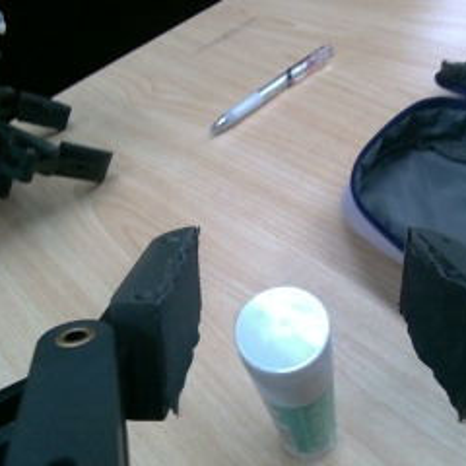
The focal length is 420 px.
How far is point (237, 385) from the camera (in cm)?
20.1
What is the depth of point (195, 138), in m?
0.333
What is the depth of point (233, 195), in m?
0.285
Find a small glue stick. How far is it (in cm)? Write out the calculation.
Location: (284, 327)
Opposite edges: (251, 378), (332, 370)
Span in the image = √((332 − 251)² + (378 − 370)²) = 81 px
Real span ≈ 2.6 cm
Distance from the camera = focal length × real span / span in the image = 420 × 2.6 / 81 = 13.5 cm
